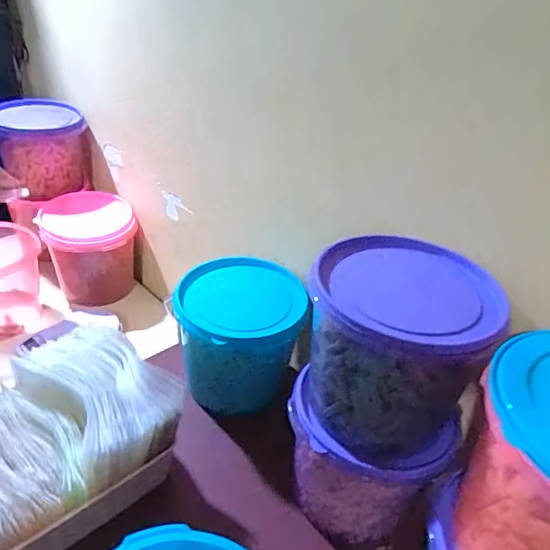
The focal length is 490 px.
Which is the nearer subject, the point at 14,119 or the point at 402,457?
the point at 402,457

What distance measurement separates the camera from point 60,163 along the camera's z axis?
3.909ft

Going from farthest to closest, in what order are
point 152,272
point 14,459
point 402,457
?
point 152,272 > point 14,459 > point 402,457

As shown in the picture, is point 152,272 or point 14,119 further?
point 14,119

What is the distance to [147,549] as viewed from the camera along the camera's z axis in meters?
0.452

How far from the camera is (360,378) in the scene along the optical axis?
1.660ft

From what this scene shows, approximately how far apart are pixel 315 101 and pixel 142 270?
0.588 meters

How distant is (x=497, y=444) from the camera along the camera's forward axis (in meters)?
0.411

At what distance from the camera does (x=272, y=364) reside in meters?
0.755

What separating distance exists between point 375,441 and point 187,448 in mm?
358

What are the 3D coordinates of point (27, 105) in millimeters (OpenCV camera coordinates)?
(-622, -426, 1230)

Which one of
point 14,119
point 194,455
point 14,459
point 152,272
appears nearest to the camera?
point 14,459

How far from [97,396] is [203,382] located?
0.175 metres

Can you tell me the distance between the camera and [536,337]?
0.445 meters

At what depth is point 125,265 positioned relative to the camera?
117.6 centimetres

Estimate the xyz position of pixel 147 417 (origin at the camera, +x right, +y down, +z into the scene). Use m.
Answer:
(-0.161, 0.180, 0.617)

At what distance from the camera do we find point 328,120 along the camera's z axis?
971mm

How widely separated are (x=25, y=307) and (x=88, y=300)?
163mm

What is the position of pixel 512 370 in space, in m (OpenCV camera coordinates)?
(0.204, 0.082, 0.421)

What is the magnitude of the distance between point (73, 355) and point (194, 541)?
333 millimetres

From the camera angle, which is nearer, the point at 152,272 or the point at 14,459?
the point at 14,459

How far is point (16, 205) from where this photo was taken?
1.194m

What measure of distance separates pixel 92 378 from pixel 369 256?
1.322ft
